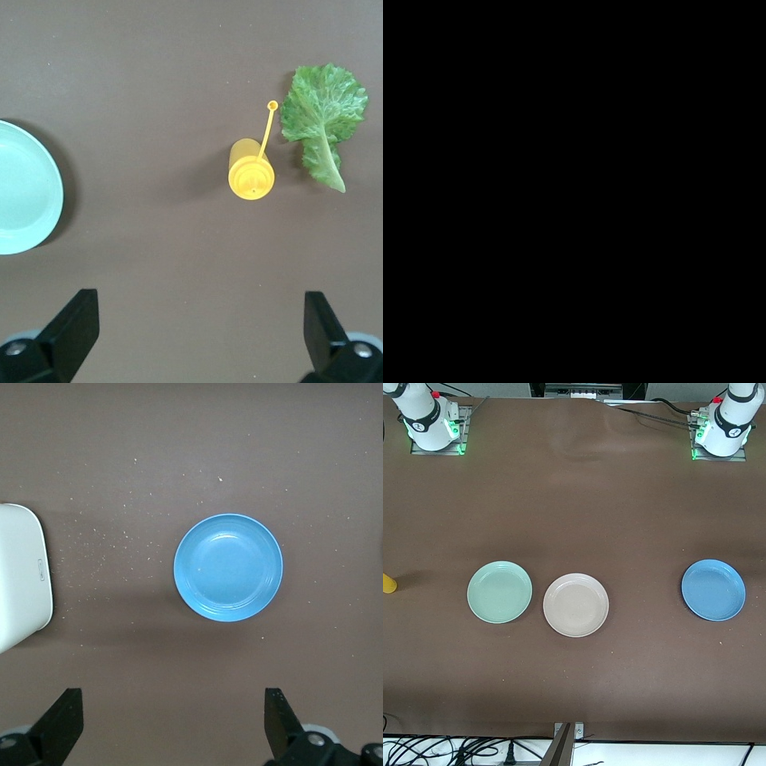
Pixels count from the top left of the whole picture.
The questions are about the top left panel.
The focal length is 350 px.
The remaining forward travel before the fingers are even with the ruffled green lettuce leaf at 325,119 is 314 mm.
To grasp the ruffled green lettuce leaf at 325,119, the jaws have to slide right.
